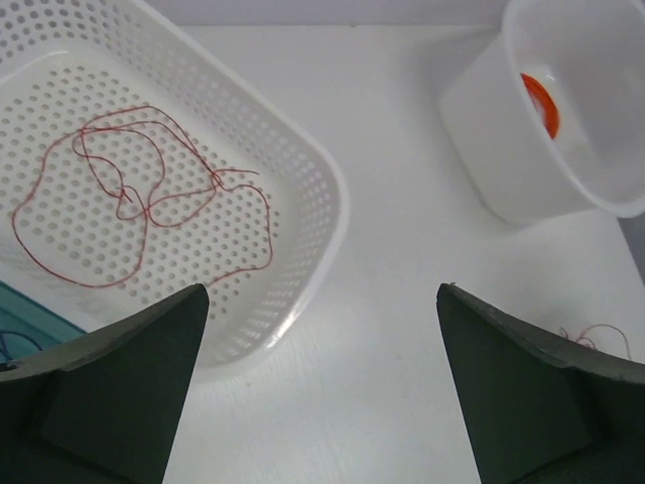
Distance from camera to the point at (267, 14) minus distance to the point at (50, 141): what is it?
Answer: 11.1 centimetres
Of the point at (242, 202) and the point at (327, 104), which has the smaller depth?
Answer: the point at (242, 202)
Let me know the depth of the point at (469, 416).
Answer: 11.9 centimetres
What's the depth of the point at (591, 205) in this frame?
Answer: 43.2 centimetres
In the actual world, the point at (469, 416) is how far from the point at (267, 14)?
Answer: 49.7 centimetres
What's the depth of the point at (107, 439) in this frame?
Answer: 8.3 centimetres
